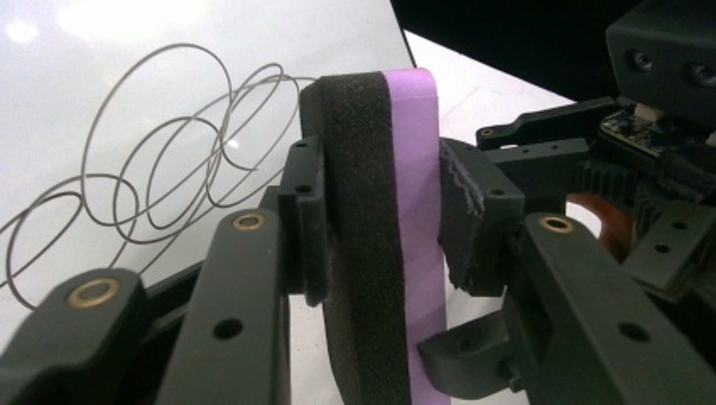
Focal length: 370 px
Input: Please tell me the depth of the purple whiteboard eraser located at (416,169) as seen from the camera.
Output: 10.5 centimetres
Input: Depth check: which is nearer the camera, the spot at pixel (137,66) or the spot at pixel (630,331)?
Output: the spot at pixel (630,331)
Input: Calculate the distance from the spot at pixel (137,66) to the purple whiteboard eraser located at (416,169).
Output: 12.6 centimetres
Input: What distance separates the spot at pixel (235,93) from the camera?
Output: 18.1 centimetres
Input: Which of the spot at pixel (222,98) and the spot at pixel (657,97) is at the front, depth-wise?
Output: the spot at pixel (657,97)
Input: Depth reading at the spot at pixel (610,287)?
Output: 6.1 centimetres
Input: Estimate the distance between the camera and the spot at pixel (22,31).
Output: 12.5 centimetres
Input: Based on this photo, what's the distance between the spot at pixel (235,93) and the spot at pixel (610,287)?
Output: 17.2 centimetres
